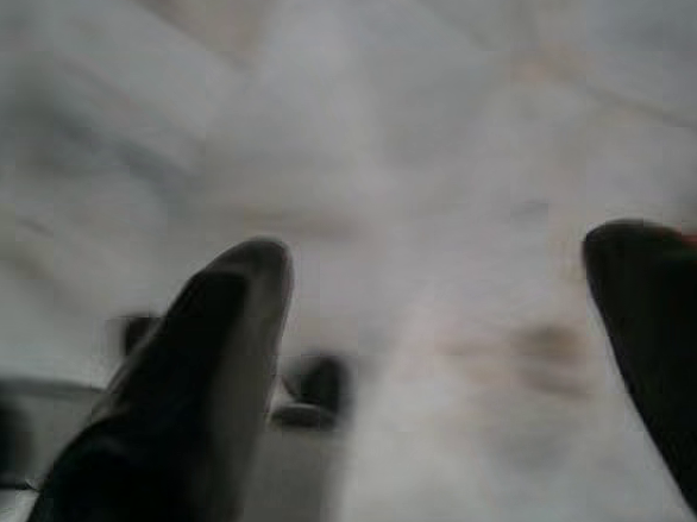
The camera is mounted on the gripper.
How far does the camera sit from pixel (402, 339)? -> About 62.9 cm.
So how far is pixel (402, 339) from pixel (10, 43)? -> approx 75.2 cm
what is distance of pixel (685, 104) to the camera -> About 76.4 cm from the camera.
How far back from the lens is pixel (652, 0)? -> I'd say 75.3 cm.
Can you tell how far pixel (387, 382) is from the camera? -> Maybe 63.4 cm.
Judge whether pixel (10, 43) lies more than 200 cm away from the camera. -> Nope.
